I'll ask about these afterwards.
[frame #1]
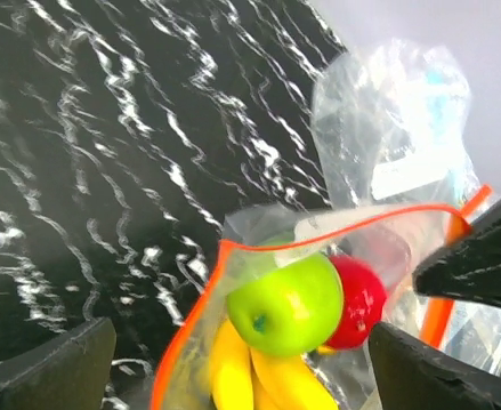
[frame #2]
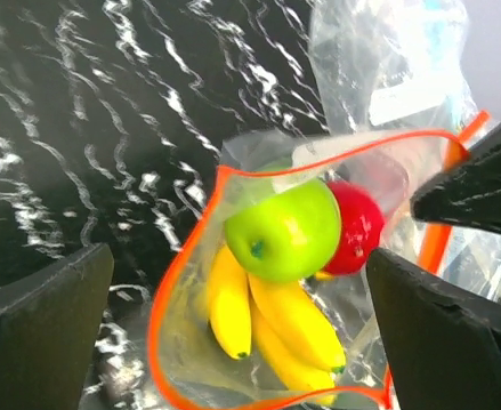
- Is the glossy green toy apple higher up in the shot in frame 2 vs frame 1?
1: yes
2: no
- 1
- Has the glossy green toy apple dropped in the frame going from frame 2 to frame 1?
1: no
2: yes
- 2
